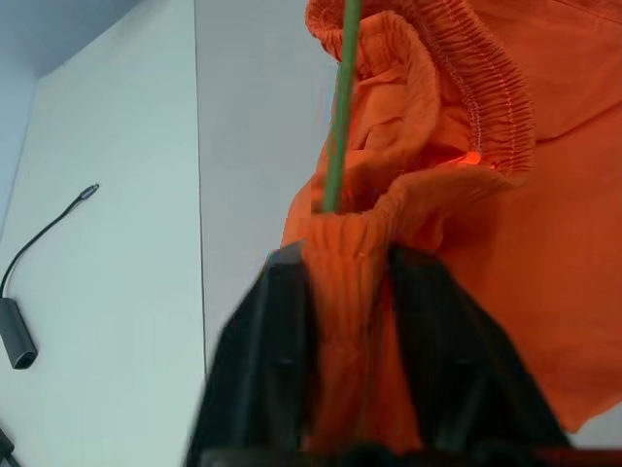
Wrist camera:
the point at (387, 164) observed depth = 11.3cm
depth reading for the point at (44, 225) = 49.6cm
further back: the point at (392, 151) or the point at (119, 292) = The point at (119, 292)
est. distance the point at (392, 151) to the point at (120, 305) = 33.9cm
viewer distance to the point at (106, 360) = 35.0cm
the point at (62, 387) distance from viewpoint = 36.7cm
